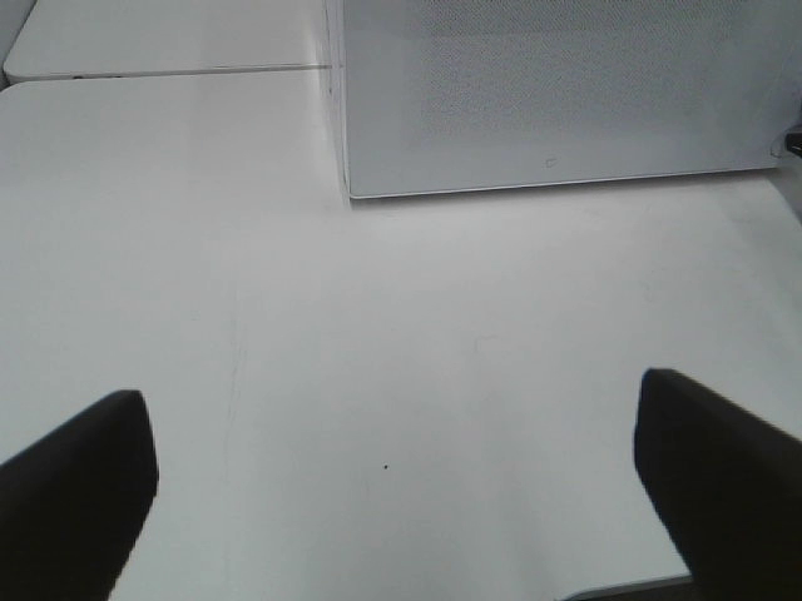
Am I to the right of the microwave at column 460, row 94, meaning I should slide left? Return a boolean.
False
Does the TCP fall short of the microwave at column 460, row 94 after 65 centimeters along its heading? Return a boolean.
False
